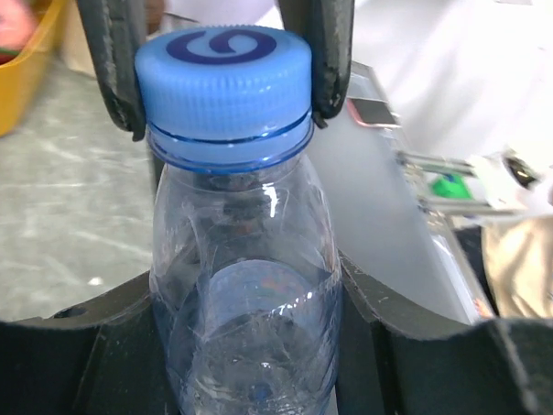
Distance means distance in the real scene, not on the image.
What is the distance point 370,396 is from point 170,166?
57mm

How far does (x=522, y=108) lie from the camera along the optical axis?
1083mm

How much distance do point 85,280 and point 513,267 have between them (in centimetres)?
82.3

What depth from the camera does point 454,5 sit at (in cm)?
91.1

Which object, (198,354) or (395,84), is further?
(395,84)

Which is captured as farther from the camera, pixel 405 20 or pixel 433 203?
pixel 405 20

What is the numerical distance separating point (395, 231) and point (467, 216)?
0.236 metres

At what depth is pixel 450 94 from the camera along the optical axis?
1121mm

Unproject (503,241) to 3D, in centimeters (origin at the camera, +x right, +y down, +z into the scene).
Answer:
(52.1, 7.8, 81.1)

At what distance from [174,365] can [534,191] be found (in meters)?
1.010

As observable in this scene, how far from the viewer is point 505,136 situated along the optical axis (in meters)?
1.136

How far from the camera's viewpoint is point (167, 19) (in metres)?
0.633

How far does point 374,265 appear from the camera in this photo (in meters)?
0.590

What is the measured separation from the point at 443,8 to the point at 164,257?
3.550 ft

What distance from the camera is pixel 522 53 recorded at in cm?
100.2

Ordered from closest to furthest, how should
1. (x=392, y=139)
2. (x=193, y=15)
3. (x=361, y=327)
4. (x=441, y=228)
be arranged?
(x=361, y=327)
(x=193, y=15)
(x=441, y=228)
(x=392, y=139)

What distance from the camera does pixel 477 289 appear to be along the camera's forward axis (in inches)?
27.94

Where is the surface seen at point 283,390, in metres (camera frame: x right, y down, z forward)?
(0.002, 0.044, 0.086)

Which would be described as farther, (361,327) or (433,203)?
(433,203)

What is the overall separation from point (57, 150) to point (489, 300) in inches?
32.34

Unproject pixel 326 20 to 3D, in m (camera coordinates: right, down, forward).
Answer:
(0.008, -0.031, 0.060)

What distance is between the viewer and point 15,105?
372 millimetres

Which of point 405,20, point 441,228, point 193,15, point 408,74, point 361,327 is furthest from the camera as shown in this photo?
point 408,74
